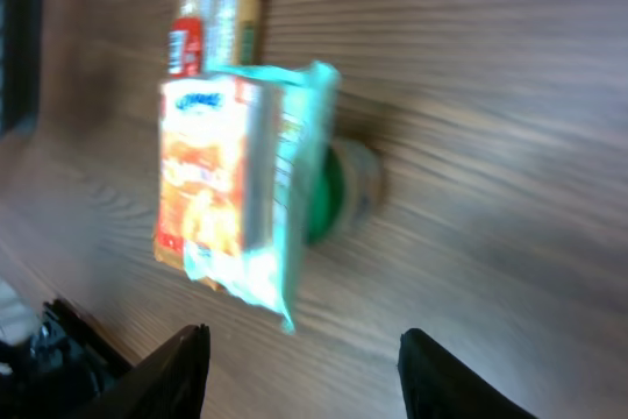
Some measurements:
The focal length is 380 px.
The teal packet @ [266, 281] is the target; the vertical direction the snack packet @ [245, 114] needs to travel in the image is down.
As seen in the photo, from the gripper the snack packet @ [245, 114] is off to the left.
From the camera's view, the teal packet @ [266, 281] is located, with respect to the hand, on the left.
